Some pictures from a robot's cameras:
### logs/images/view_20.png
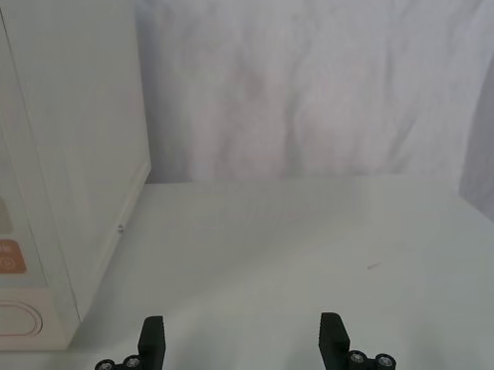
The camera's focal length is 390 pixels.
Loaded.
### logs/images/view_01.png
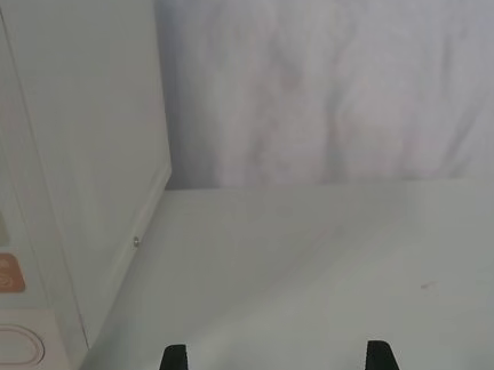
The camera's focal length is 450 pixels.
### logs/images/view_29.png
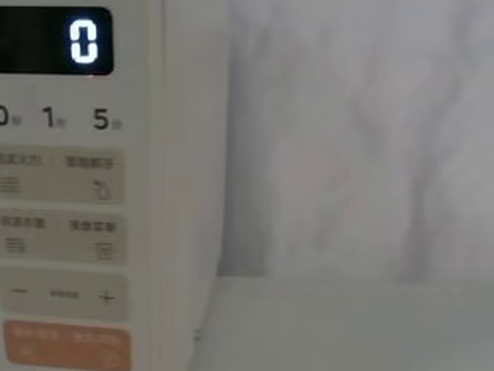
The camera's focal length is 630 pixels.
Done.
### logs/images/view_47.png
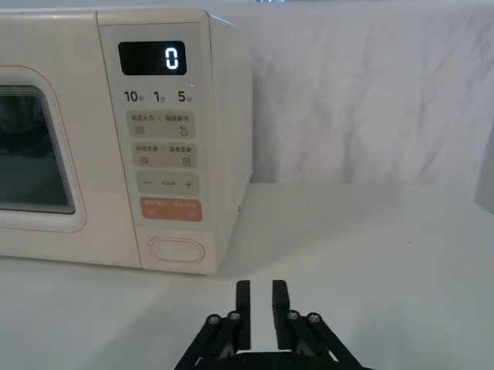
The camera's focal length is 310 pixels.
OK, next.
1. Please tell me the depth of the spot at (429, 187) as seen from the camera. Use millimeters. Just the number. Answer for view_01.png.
519
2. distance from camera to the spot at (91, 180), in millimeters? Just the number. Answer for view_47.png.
285
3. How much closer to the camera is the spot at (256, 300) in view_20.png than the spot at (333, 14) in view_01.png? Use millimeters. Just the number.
182
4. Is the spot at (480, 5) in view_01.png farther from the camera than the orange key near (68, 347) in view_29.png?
yes
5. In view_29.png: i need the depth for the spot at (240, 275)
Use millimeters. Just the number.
630
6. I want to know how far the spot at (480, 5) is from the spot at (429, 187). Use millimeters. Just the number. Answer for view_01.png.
203
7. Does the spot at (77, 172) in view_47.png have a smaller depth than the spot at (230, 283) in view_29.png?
yes
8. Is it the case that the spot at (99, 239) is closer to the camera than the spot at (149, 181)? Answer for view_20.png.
yes
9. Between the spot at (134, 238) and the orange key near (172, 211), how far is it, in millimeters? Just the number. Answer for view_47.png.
56
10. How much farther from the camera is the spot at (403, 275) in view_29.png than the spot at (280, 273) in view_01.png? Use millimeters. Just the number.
260
